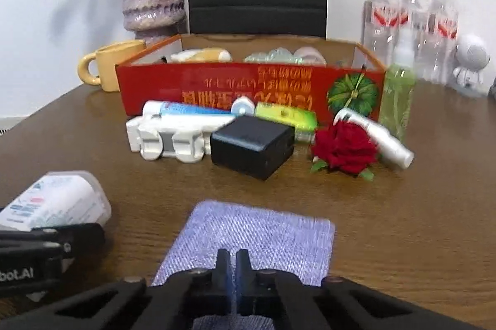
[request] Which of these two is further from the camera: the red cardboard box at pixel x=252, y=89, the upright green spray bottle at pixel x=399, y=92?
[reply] red cardboard box
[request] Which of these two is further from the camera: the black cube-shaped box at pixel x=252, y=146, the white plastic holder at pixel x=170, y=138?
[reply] white plastic holder
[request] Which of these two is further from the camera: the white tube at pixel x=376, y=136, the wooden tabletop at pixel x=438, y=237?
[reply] white tube
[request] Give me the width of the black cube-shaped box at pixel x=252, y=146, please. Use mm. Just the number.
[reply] 74
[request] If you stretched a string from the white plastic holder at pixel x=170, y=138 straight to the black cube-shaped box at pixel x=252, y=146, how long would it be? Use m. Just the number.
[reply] 0.083
